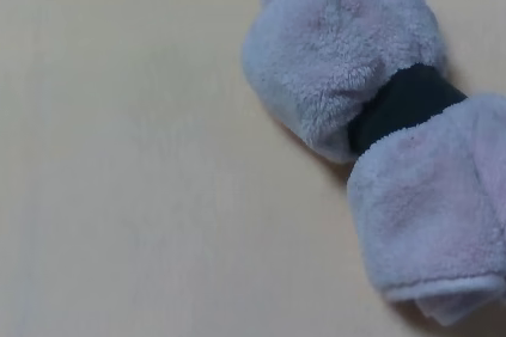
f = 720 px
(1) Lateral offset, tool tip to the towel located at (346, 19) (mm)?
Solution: 57 millimetres to the right.
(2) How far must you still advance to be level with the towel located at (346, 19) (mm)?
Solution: About 198 millimetres.
